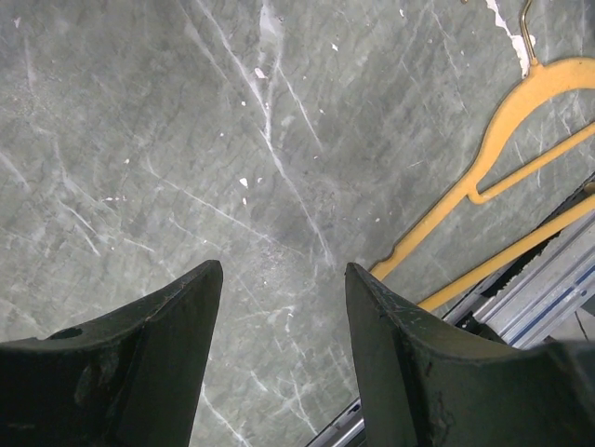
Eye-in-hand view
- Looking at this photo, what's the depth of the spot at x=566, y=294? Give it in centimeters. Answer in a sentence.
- The distance from the camera to the spot at x=566, y=294 is 33.8 centimeters.
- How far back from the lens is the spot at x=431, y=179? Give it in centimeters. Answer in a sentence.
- The distance from the camera to the spot at x=431, y=179 is 26.9 centimeters.
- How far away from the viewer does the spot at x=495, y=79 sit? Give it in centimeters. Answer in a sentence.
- The camera is separated from the spot at x=495, y=79 by 25.2 centimeters.
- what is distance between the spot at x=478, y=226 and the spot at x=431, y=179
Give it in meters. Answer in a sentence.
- Going straight from the spot at x=478, y=226 to the spot at x=431, y=179 covers 0.064 meters.
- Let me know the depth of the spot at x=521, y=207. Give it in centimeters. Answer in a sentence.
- The camera is separated from the spot at x=521, y=207 by 29.6 centimeters.
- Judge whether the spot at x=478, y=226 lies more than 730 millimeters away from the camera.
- no
